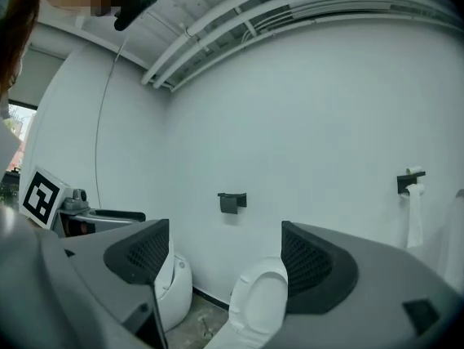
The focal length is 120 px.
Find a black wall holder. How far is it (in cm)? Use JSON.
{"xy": [229, 202], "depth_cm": 77.5}
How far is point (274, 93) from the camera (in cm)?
82.1
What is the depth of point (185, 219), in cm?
112.1
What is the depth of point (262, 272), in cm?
42.8
